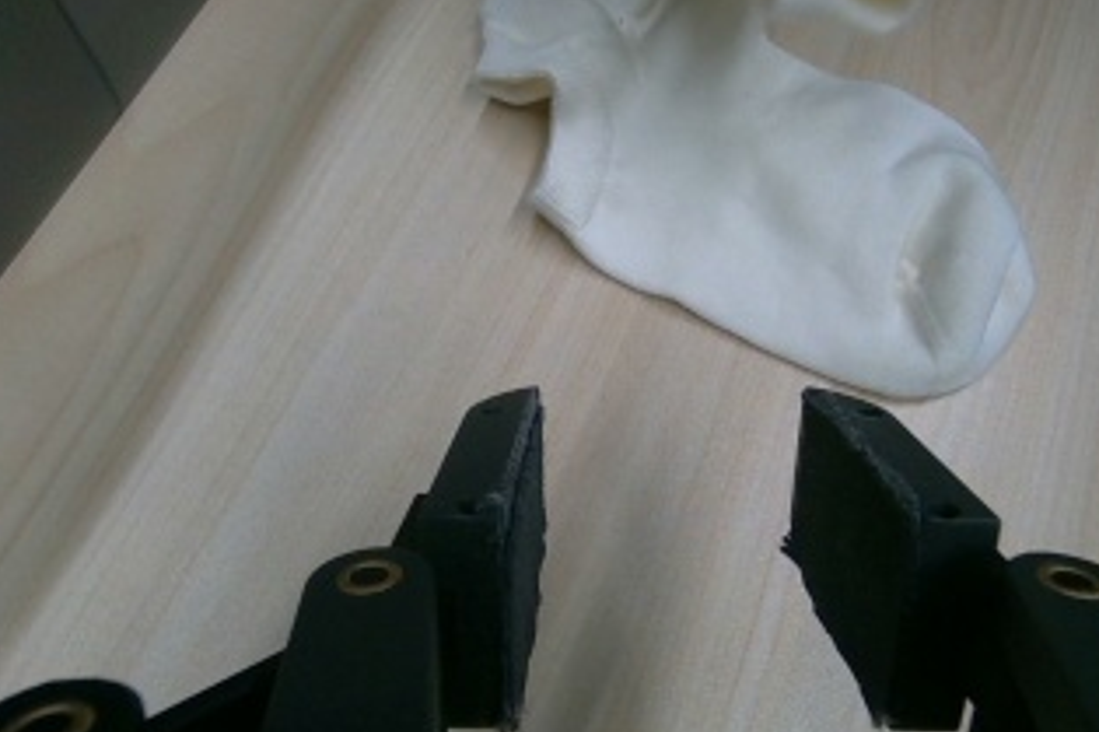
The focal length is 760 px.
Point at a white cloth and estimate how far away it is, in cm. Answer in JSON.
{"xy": [761, 187], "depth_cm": 18.7}
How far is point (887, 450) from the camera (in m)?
0.08
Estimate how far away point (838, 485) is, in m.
0.09
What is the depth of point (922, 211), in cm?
18.9
